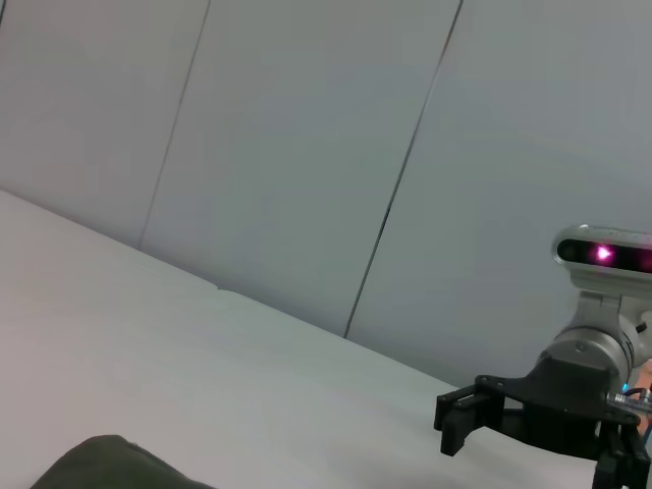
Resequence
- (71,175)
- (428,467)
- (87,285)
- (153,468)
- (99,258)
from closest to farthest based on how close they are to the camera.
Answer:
(153,468)
(428,467)
(87,285)
(99,258)
(71,175)

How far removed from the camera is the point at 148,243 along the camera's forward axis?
3.402 ft

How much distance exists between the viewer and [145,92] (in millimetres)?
1026

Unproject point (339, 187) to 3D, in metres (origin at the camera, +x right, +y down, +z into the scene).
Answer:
(0.031, -0.090, 0.921)

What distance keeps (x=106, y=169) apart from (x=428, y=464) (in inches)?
29.49

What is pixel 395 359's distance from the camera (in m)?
0.903

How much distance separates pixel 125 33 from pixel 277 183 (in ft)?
1.205

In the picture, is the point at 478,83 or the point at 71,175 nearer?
the point at 478,83

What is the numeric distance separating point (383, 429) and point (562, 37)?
0.555 metres

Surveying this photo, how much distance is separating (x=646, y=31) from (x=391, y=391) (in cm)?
54.8

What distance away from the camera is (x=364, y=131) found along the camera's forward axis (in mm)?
905

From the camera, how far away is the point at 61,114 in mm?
1077

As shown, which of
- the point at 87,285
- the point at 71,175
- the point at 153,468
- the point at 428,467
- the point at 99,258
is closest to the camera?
the point at 153,468

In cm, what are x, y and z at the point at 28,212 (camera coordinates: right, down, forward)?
(-47.5, -5.9, 102.2)

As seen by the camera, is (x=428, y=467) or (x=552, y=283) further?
(x=552, y=283)

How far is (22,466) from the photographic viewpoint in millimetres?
372

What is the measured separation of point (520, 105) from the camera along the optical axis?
0.832 m

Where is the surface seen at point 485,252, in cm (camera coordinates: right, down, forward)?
(22.9, 0.5, 85.6)

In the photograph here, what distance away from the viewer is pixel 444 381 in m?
0.879

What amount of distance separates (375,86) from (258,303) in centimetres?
36.4

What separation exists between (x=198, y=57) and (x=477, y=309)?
0.580 m

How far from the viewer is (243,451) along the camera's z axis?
47.5cm

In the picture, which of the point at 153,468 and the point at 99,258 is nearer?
the point at 153,468
